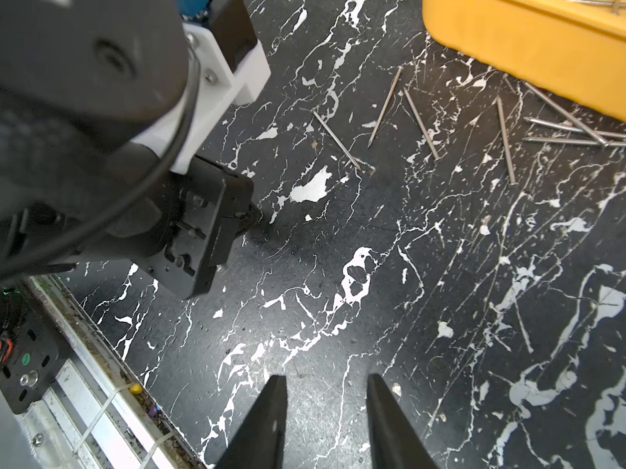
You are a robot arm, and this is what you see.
Is the short grey metal rod at column 575, row 121 located on the left relative to the gripper in this image?
Answer: No.
Determine the axial distance between the fingertips and the short grey metal rod at column 575, row 121. In mm, please.
Answer: Approximately 144mm.
